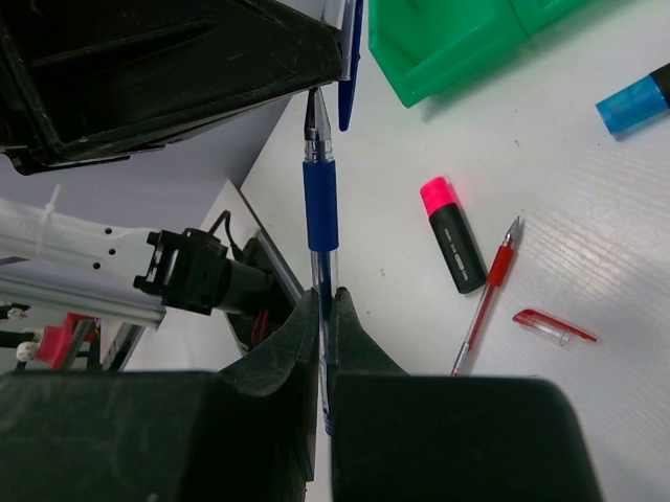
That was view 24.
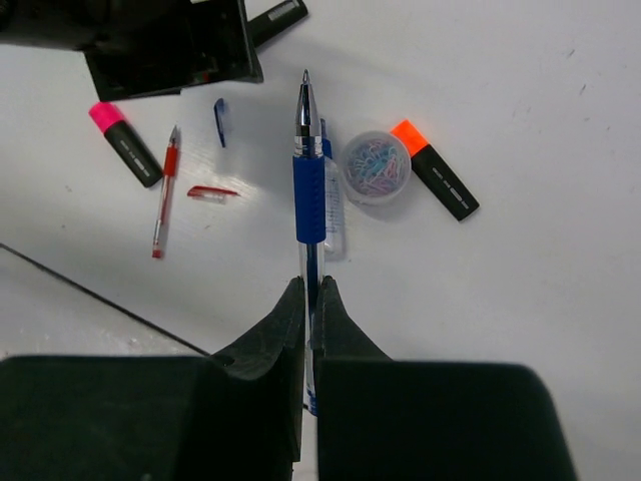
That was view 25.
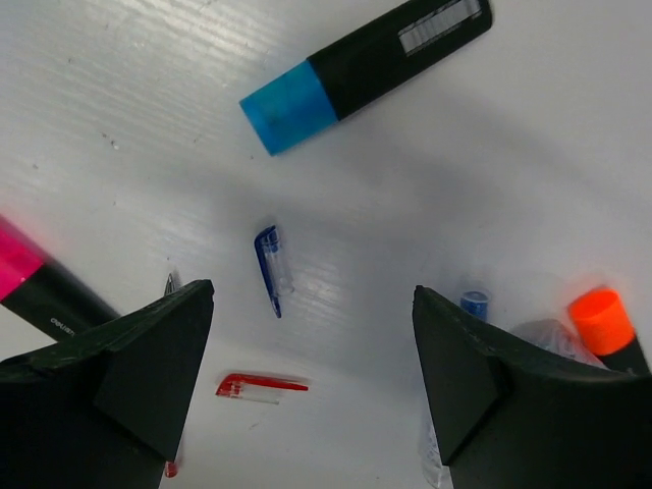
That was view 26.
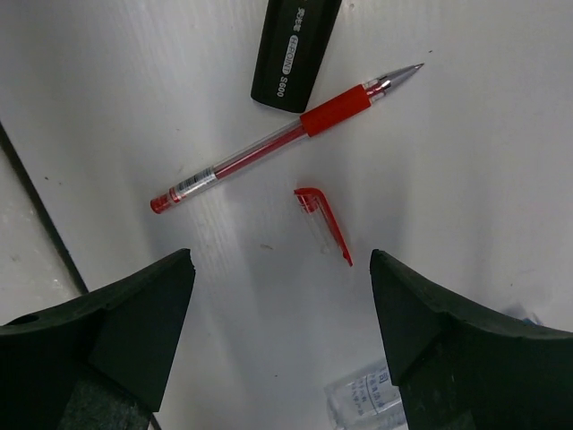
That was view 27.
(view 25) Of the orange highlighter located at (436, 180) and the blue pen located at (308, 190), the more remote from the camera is the orange highlighter.
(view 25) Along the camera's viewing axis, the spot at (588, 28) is 14.4 in out.
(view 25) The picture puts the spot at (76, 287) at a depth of 16.0 in.
